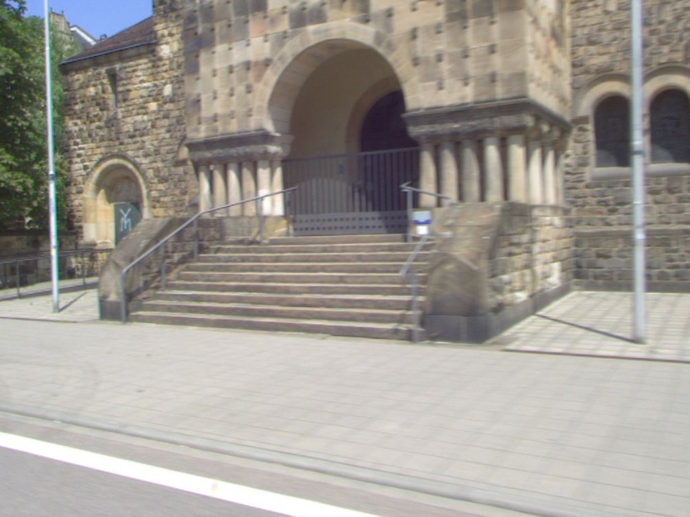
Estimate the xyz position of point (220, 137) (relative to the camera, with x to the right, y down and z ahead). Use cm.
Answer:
(-264, -244, 1403)

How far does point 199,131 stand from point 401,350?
7762mm

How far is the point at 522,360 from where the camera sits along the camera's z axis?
313 inches

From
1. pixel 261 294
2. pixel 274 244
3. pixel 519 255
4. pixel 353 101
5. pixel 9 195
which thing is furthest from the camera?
pixel 9 195

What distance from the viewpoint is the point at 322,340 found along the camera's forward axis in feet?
32.0

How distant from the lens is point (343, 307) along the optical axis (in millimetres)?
10520

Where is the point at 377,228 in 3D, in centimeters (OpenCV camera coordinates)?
(64, -58, 1340)

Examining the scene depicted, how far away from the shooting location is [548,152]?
1306 centimetres

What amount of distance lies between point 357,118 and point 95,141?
9.70m

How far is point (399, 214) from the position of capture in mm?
13172

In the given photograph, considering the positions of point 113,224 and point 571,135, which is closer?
point 571,135

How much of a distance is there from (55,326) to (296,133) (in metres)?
7.39

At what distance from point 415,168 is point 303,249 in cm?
261

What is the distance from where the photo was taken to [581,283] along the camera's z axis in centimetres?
1416

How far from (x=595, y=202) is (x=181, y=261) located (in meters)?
8.47

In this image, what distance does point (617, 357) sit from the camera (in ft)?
26.3

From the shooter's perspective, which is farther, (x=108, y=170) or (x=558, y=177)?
(x=108, y=170)

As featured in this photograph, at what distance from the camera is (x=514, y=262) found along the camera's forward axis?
10.1m

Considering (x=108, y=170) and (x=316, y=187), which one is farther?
(x=108, y=170)

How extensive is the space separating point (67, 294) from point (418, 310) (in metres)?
11.7

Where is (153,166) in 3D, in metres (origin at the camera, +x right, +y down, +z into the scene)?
(-5.76, -2.65, 19.89)

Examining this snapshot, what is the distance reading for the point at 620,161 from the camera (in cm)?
1412

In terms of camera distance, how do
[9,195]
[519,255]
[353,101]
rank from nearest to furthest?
[519,255] → [353,101] → [9,195]
